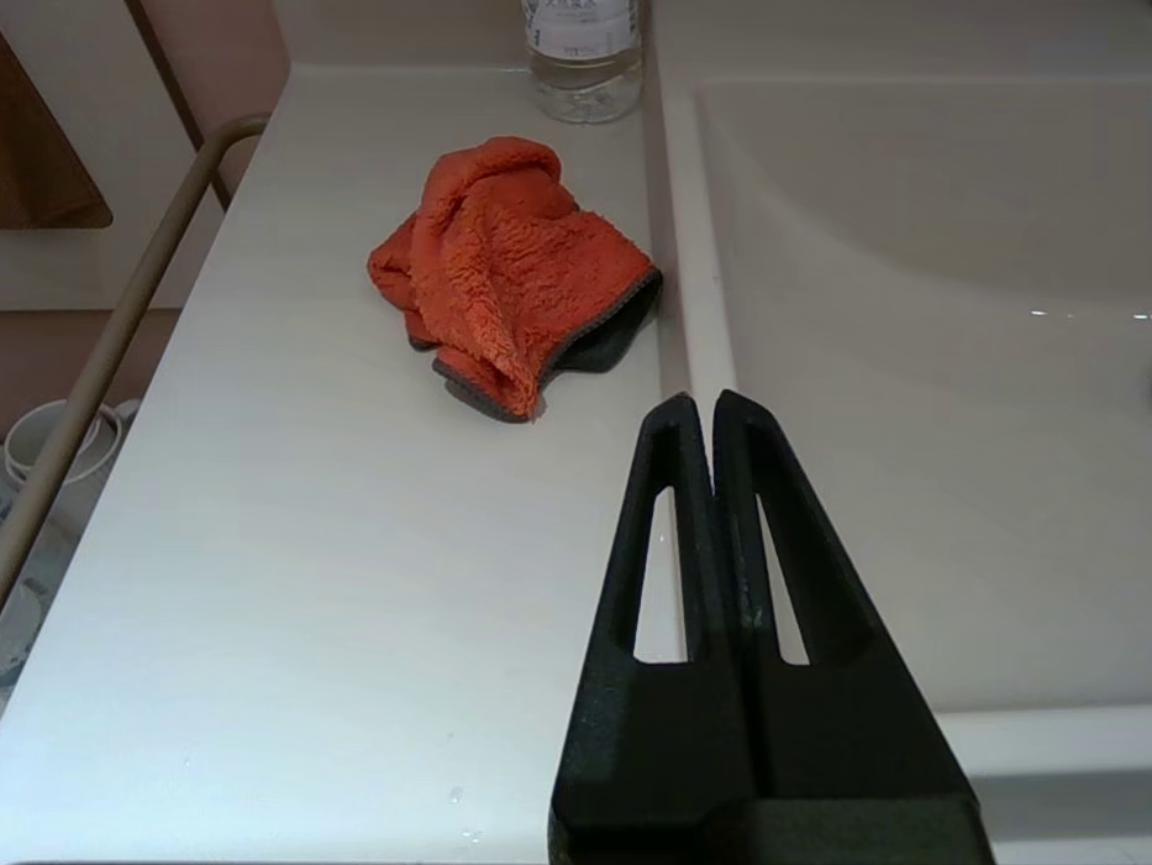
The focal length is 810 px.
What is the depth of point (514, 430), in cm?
33.1
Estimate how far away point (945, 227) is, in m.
0.450
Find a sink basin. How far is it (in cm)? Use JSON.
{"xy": [1016, 543], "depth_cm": 36.2}
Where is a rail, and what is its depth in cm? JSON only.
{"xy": [53, 456], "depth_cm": 36.5}
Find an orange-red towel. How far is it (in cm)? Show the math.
Pixel: (511, 272)
Edges: (423, 185), (592, 372)
Apparent span = √((592 - 423)² + (372 - 185)²) = 252 px
Actual span ≈ 10.2 cm
Depth = focal length · actual span / apparent span = 810 · 10.2 / 252 = 32.8 cm
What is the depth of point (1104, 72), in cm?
41.0
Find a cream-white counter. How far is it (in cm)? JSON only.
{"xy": [313, 530], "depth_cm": 30.1}
